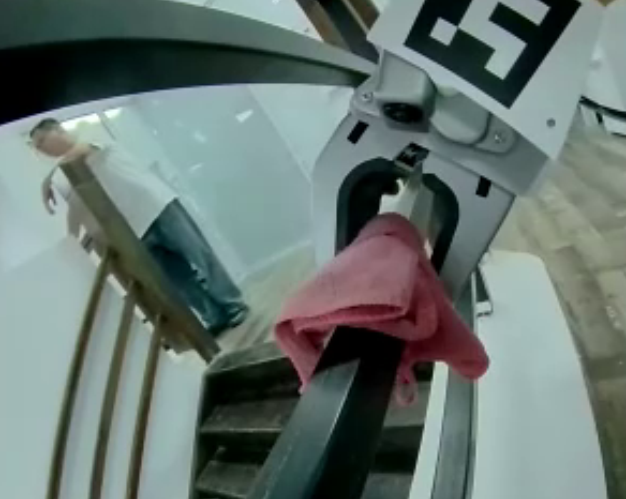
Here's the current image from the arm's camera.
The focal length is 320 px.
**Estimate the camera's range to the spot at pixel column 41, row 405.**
99 cm

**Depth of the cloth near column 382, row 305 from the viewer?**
15 cm

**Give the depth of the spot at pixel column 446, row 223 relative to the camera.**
19 cm

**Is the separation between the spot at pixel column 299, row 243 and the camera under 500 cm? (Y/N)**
Y

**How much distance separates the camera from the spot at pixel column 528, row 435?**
37 cm

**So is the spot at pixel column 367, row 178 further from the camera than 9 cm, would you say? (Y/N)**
Y

